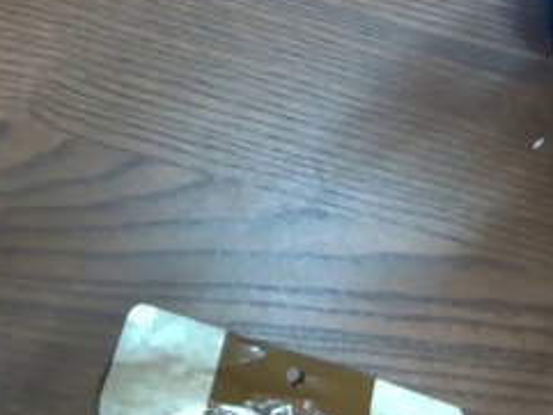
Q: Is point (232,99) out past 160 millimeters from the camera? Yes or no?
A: Yes.
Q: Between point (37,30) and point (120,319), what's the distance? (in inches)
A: About 5.2 inches.
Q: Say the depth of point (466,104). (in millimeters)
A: About 353 millimeters.
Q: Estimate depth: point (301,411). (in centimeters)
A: About 31.8 centimeters.
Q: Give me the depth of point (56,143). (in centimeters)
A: About 31.9 centimeters.
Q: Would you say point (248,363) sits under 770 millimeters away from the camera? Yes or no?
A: Yes.
